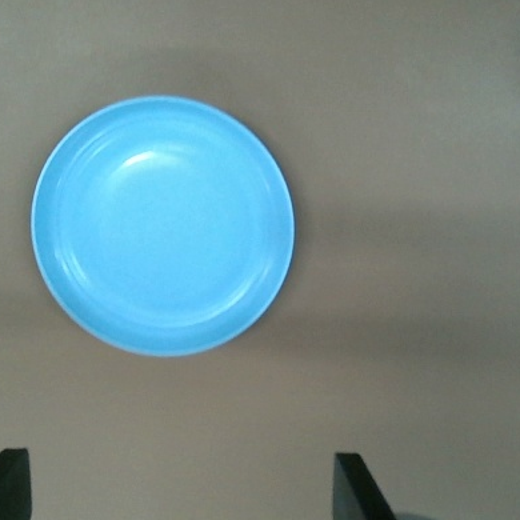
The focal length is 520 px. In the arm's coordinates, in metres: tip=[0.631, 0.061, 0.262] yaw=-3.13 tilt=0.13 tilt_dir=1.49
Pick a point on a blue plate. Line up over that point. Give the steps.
Blue plate: pixel (162, 226)
Spot straight below the gripper: (208, 269)
Gap right in the image ~ -0.037 m
Gap up in the image ~ 0.036 m
Image right, in the arm's axes = (cos(yaw), sin(yaw)) = (cos(-3.13), sin(-3.13)) = (-1.000, -0.012)
Image up, in the arm's axes = (-sin(yaw), cos(yaw)) = (0.012, -1.000)
Move = gap right * image right + gap up * image up = -0.037 * (-1.000, -0.012) + 0.036 * (0.012, -1.000) = (0.037, -0.036) m
Goal = tip + move = (0.631, 0.061) + (0.037, -0.036) = (0.668, 0.025) m
Distance to move = sqrt(0.037**2 + (-0.036)**2) = 0.052 m
Lined up before moving (within 0.02 m)? 0.052 >= 0.02, so no
